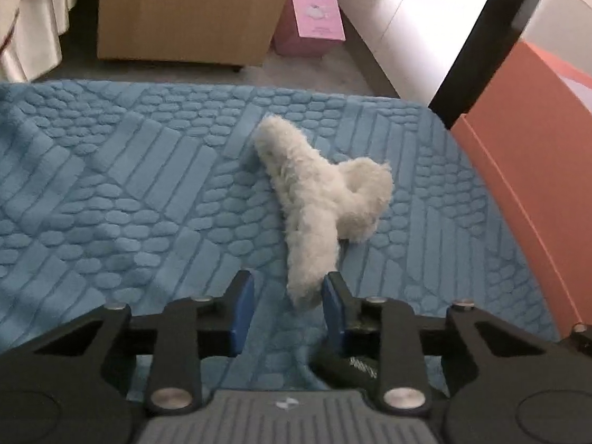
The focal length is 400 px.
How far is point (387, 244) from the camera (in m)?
0.248
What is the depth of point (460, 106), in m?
0.356
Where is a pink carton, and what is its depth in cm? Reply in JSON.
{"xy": [309, 30], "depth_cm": 108.8}
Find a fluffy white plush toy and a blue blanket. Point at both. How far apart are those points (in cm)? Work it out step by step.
Fluffy white plush toy: pixel (329, 204), depth: about 20.5 cm
Blue blanket: pixel (18, 208), depth: about 18.5 cm
Difference across the image: about 17.3 cm
Depth difference = 20.5 - 18.5 = 2.0 cm
Straight-line distance = sqrt(difference across the image^2 + depth difference^2) = sqrt(17.3^2 + 2.0^2) = 17.4 cm
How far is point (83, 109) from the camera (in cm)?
24.1
